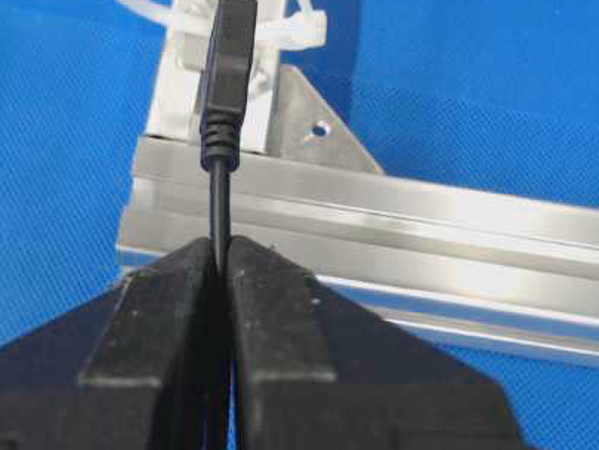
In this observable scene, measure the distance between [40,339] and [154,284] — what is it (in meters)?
0.028

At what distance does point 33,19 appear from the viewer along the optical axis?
0.887 feet

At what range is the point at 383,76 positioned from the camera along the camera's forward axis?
277 mm

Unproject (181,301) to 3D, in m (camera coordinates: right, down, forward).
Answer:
(-0.014, 0.009, 0.114)

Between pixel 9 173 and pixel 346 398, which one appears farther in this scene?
pixel 9 173

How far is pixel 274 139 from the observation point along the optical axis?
23.5 centimetres

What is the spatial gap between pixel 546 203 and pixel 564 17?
0.282 feet

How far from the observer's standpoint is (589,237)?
0.761 feet

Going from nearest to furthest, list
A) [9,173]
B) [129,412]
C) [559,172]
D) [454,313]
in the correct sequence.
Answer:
[129,412] → [454,313] → [9,173] → [559,172]

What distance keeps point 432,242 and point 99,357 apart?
14.9cm

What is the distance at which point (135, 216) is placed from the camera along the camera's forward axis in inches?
8.49

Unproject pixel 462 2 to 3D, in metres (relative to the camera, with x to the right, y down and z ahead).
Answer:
(0.049, -0.067, 0.293)

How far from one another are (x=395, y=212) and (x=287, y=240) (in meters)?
0.027

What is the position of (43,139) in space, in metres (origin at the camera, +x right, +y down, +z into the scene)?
(-0.069, -0.023, 0.254)

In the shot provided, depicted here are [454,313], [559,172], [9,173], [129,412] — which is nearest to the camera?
[129,412]

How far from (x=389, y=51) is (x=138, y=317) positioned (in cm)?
19.1

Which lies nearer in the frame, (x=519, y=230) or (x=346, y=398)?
(x=346, y=398)

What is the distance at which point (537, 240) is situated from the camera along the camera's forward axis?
0.231 meters

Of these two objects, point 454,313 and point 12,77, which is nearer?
point 454,313

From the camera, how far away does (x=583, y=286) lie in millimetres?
224

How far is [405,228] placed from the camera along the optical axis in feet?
0.752

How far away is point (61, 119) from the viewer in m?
0.258

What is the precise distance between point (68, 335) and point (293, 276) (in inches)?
1.45
